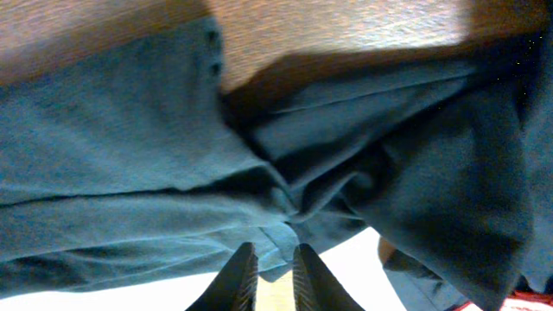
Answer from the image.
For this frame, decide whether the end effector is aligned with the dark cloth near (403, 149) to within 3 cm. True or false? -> False.
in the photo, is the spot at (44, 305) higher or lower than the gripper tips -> Lower.
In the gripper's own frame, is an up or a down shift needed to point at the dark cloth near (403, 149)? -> Up.
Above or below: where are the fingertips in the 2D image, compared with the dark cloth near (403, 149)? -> Below.
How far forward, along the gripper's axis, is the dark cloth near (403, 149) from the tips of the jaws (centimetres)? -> Around 4.5 cm.
